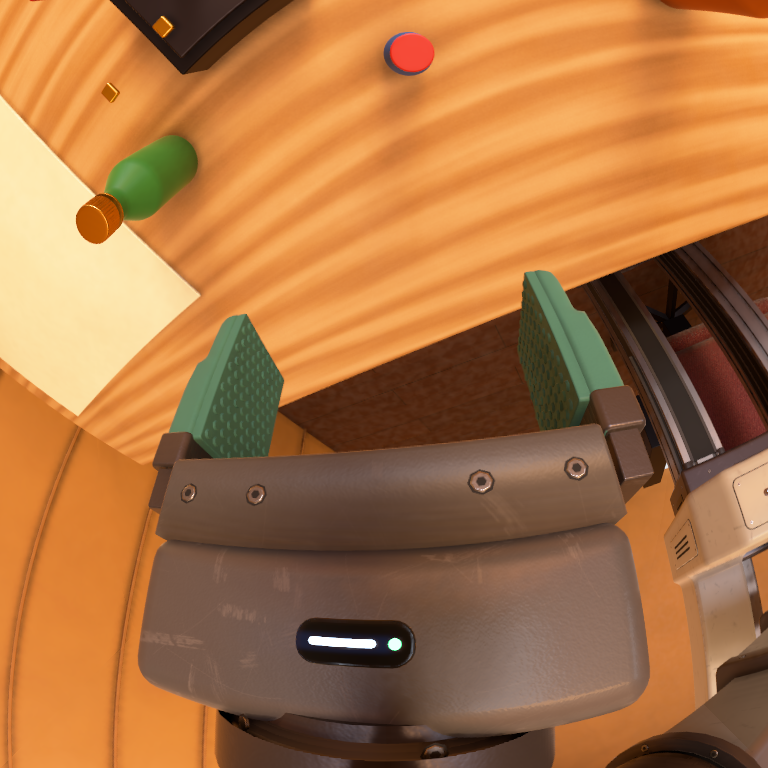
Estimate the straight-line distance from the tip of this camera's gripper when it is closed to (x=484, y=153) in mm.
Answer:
242

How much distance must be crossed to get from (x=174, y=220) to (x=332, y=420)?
1.638 m

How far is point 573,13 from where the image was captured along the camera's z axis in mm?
154

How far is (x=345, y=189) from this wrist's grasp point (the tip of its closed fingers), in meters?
0.233

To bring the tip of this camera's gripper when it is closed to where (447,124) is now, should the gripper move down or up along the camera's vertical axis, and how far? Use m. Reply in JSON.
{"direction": "up", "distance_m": 0.196}

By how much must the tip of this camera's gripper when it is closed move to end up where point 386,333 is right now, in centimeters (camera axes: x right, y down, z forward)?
(0.1, -4.1, 30.7)

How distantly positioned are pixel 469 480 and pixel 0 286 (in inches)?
27.18

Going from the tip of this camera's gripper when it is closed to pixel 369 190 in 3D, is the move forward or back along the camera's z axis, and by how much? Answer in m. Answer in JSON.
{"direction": "forward", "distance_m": 0.170}

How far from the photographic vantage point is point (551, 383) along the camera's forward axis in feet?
0.308

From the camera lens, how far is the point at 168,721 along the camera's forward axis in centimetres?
70.5

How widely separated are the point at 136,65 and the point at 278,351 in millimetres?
375

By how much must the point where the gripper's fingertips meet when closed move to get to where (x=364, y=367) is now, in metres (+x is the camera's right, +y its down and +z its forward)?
(-0.027, -0.003, 0.354)

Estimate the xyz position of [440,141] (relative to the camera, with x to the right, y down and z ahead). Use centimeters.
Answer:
(4.8, -20.5, 26.2)

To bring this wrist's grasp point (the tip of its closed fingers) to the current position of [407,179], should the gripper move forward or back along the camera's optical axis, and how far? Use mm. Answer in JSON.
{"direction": "forward", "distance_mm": 161}

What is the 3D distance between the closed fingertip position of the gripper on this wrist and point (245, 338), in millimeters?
51

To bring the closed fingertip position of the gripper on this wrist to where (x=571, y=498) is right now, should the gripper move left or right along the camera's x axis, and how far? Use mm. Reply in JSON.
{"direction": "right", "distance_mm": 31}

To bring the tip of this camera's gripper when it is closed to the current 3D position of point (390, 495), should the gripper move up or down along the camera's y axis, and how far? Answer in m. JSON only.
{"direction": "down", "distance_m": 0.039}

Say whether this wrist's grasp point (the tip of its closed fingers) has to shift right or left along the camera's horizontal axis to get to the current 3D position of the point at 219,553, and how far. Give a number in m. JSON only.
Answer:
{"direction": "left", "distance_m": 0.033}

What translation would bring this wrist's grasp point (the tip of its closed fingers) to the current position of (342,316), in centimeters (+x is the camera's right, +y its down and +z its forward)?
(-4.9, -5.9, 28.7)

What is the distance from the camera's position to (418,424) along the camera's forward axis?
6.318 ft
